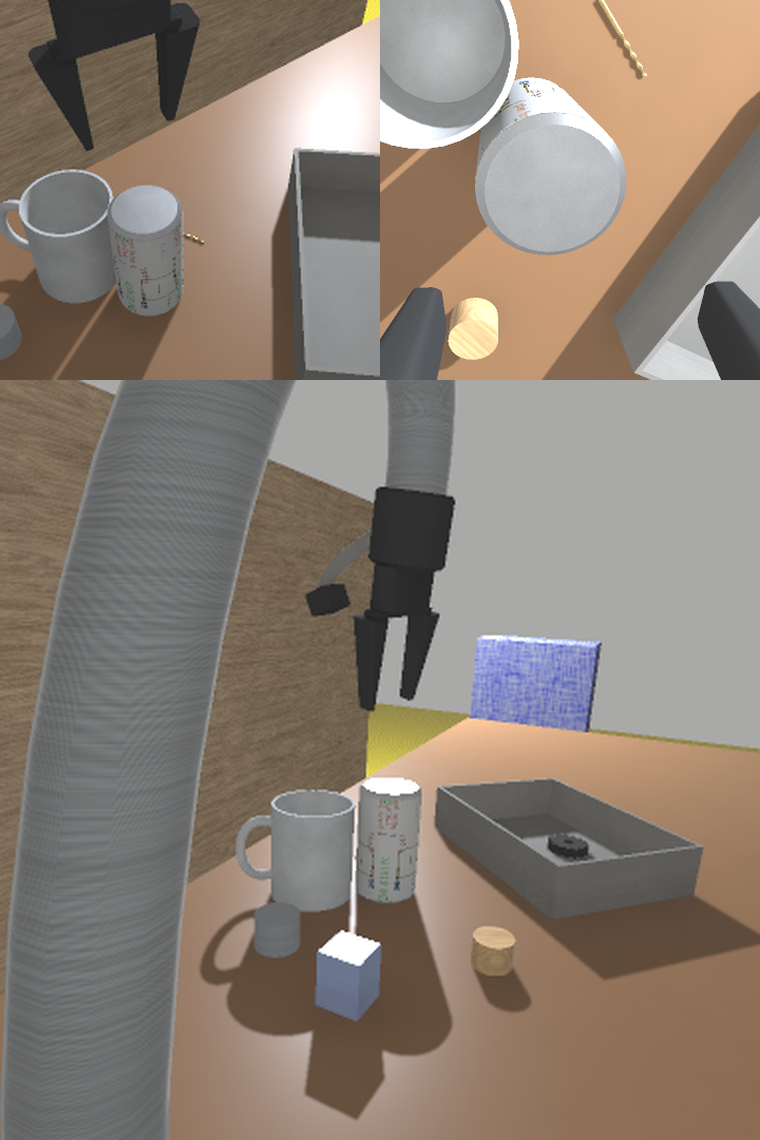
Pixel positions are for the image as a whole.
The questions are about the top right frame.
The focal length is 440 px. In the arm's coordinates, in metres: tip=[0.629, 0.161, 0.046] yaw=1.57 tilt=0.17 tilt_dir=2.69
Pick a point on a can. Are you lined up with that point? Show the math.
Can: at (547, 172)
Where the gripper would land: (538, 180)
Error right in the picture: about 0.003 m
Error up in the picture: about 0.004 m
Picture right, in the arm's axes = (cos(yaw), sin(yaw)) = (cos(1.57), sin(1.57)) = (0.001, 1.000)
Picture up, in the arm's axes = (-sin(yaw), cos(yaw)) = (-1.000, 0.001)
Move = error right * picture right + error up * picture up = 0.003 * (0.001, 1.000) + 0.004 * (-1.000, 0.001) = (-0.004, 0.003) m
Goal = tip + move = (0.629, 0.161) + (-0.004, 0.003) = (0.625, 0.164) m
Distance to move = sqrt((-0.004)^2 + 0.003^2) = 0.005 m
Lined up (within 0.02 m)? 0.005 < 0.02, so yes
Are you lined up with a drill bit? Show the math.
Drill bit: at (621, 34)
Where the gripper would land: (538, 180)
Error right in the picture: about 0.065 m
Error up in the picture: about 0.054 m
Picture right, in the arm's axes = (cos(yaw), sin(yaw)) = (cos(1.57), sin(1.57)) = (0.001, 1.000)
Picture up, in the arm's axes = (-sin(yaw), cos(yaw)) = (-1.000, 0.001)
Move = error right * picture right + error up * picture up = 0.065 * (0.001, 1.000) + 0.054 * (-1.000, 0.001) = (-0.054, 0.065) m
Goal = tip + move = (0.629, 0.161) + (-0.054, 0.065) = (0.575, 0.226) m
Distance to move = sqrt((-0.054)^2 + 0.065^2) = 0.085 m
Lined up (within 0.02 m)? 0.085 >= 0.02, so no
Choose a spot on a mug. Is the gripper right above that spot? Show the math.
Mug: at (412, 64)
Where the gripper would land: (538, 180)
Error right in the picture: about -0.068 m
Error up in the picture: about 0.037 m
Picture right, in the arm's axes = (cos(yaw), sin(yaw)) = (cos(1.57), sin(1.57)) = (0.001, 1.000)
Picture up, in the arm's axes = (-sin(yaw), cos(yaw)) = (-1.000, 0.001)
Move = error right * picture right + error up * picture up = -0.068 * (0.001, 1.000) + 0.037 * (-1.000, 0.001) = (-0.037, -0.068) m
Goal = tip + move = (0.629, 0.161) + (-0.037, -0.068) = (0.592, 0.093) m
Distance to move = sqrt((-0.037)^2 + (-0.068)^2) = 0.077 m
Lined up (within 0.02 m)? 0.077 >= 0.02, so no
